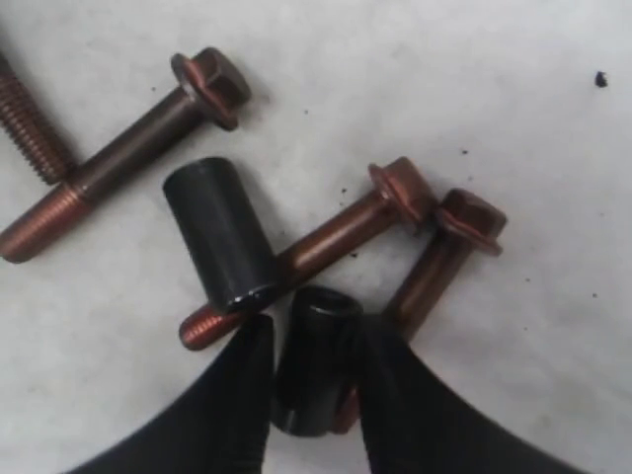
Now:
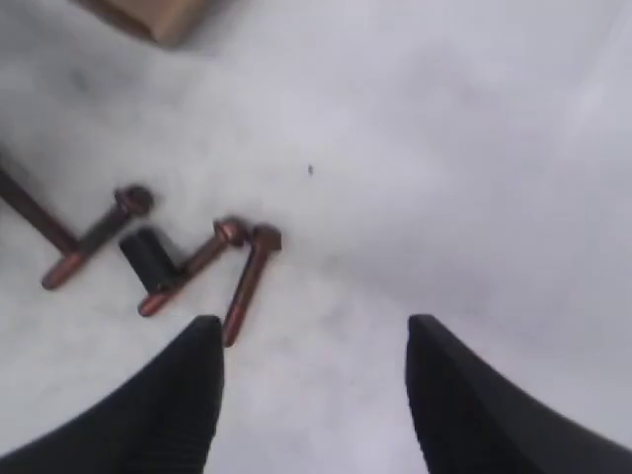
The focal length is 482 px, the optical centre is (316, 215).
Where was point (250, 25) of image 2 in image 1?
out of view
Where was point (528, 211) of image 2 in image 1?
out of view
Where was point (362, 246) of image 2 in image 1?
out of view
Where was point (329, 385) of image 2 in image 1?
out of view
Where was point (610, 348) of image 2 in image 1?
out of view
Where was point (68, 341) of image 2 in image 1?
out of view
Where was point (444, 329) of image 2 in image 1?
on the gripper
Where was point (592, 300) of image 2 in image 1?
out of view
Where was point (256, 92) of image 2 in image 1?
out of view
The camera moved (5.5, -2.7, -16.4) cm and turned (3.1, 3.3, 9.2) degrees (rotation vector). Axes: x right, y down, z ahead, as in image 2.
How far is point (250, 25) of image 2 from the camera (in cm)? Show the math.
Match in image 1: out of view, so can't triangulate
Depth by eye ≈ 27.0 cm
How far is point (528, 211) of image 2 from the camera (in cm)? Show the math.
Match in image 1: out of view, so can't triangulate
Depth by eye ≈ 29.6 cm
